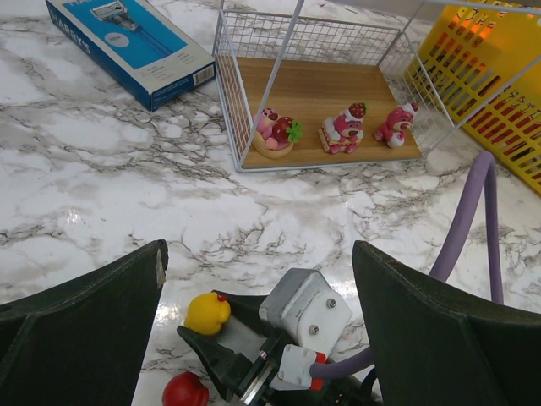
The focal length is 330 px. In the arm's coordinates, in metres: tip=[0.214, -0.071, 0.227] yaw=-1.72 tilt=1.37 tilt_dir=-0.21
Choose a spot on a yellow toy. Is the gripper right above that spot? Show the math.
Yellow toy: pixel (209, 310)
Where the gripper would land: (207, 323)
Error right in the picture ≈ -0.004 m
Error up in the picture ≈ 0.002 m
Picture right, in the arm's axes = (cos(yaw), sin(yaw)) = (cos(-1.72), sin(-1.72)) = (-0.149, -0.989)
Picture up, in the arm's axes = (-sin(yaw), cos(yaw)) = (0.989, -0.149)
Move = error right · picture right + error up · picture up = -0.004 · (-0.149, -0.989) + 0.002 · (0.989, -0.149) = (0.003, 0.004) m
Target = tip + move = (0.214, -0.071) + (0.003, 0.004) = (0.217, -0.067) m
Length of the move = √(0.003² + 0.004²) = 0.005 m
Lined up (within 0.02 m)? 0.005 < 0.02, so yes
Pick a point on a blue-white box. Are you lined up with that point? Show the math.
Blue-white box: pixel (158, 63)
Where the gripper would land: (207, 323)
Error right in the picture ≈ -0.092 m
Error up in the picture ≈ 0.305 m
Picture right, in the arm's axes = (cos(yaw), sin(yaw)) = (cos(-1.72), sin(-1.72)) = (-0.149, -0.989)
Picture up, in the arm's axes = (-sin(yaw), cos(yaw)) = (0.989, -0.149)
Move = error right · picture right + error up · picture up = -0.092 · (-0.149, -0.989) + 0.305 · (0.989, -0.149) = (0.315, 0.046) m
Target = tip + move = (0.214, -0.071) + (0.315, 0.046) = (0.529, -0.025) m
Length of the move = √(0.315² + 0.046²) = 0.318 m
Lined up (within 0.02 m)? 0.318 ≥ 0.02, so no
